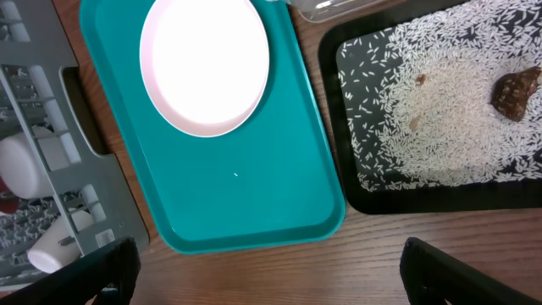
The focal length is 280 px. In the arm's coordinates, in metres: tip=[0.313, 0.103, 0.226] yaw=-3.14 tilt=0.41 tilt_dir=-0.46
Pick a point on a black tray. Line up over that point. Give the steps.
Black tray: pixel (509, 195)
Going straight down, the gripper lands at: (346, 135)
Gap right in the image ≈ 0.153 m
Gap up in the image ≈ -0.042 m
Image right, in the arm's axes = (cos(yaw), sin(yaw)) = (cos(-3.14), sin(-3.14)) = (-1.000, -0.002)
Image up, in the arm's axes = (-sin(yaw), cos(yaw)) = (0.002, -1.000)
Move = gap right * image right + gap up * image up = 0.153 * (-1.000, -0.002) + (-0.042) * (0.002, -1.000) = (-0.153, 0.042) m
New position = tip + move = (0.313, 0.103) + (-0.153, 0.042) = (0.160, 0.145) m
Distance to move = sqrt((-0.153)^2 + 0.042^2) = 0.159 m
Lined up before the move (within 0.02 m)? 0.159 >= 0.02, so no
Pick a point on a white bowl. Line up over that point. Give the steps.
White bowl: pixel (204, 47)
Going straight down, the gripper lands at: (346, 135)
Gap right in the image ≈ -0.179 m
Gap up in the image ≈ 0.098 m
Image right, in the arm's axes = (cos(yaw), sin(yaw)) = (cos(-3.14), sin(-3.14)) = (-1.000, -0.002)
Image up, in the arm's axes = (-sin(yaw), cos(yaw)) = (0.002, -1.000)
Move = gap right * image right + gap up * image up = -0.179 * (-1.000, -0.002) + 0.098 * (0.002, -1.000) = (0.179, -0.098) m
New position = tip + move = (0.313, 0.103) + (0.179, -0.098) = (0.492, 0.005) m
Distance to move = sqrt(0.179^2 + (-0.098)^2) = 0.204 m
Lined up before the move (within 0.02 m)? 0.204 >= 0.02, so no
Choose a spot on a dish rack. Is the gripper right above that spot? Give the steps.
Dish rack: pixel (42, 101)
Going straight down, the gripper lands at: (346, 135)
Gap right in the image ≈ -0.414 m
Gap up in the image ≈ 0.029 m
Image right, in the arm's axes = (cos(yaw), sin(yaw)) = (cos(-3.14), sin(-3.14)) = (-1.000, -0.002)
Image up, in the arm's axes = (-sin(yaw), cos(yaw)) = (0.002, -1.000)
Move = gap right * image right + gap up * image up = -0.414 * (-1.000, -0.002) + 0.029 * (0.002, -1.000) = (0.414, -0.028) m
New position = tip + move = (0.313, 0.103) + (0.414, -0.028) = (0.727, 0.075) m
Distance to move = sqrt(0.414^2 + (-0.028)^2) = 0.415 m
Lined up (within 0.02 m)? 0.415 >= 0.02, so no
